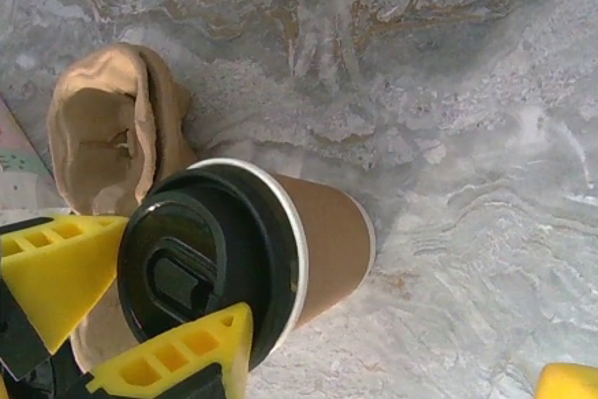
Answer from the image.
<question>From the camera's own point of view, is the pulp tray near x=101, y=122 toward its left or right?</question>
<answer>left</answer>
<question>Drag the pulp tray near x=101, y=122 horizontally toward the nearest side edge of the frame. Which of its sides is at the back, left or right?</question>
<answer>right</answer>
